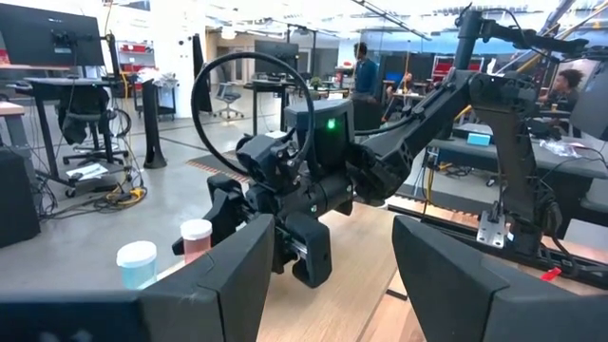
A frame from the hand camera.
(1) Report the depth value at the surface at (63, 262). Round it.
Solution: It's 182 cm away.
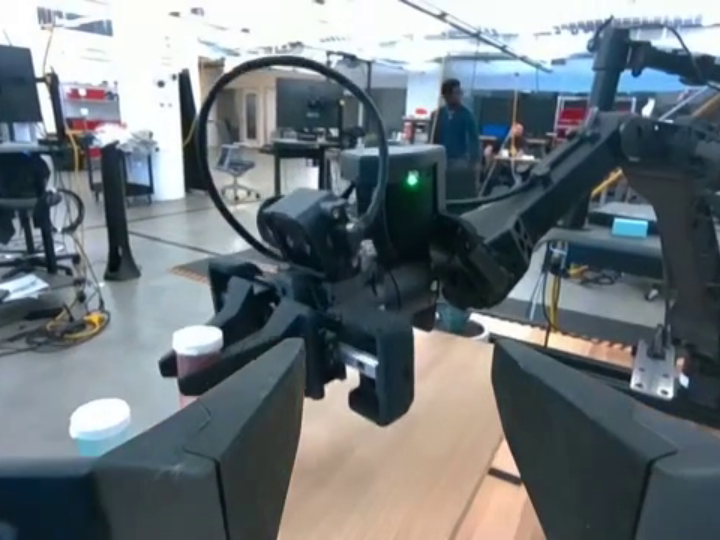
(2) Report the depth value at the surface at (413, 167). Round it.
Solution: It's 33 cm away.
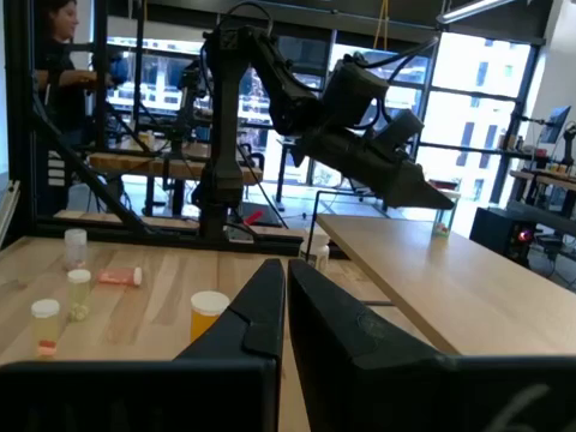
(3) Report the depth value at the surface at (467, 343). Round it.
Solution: It's 27 cm away.
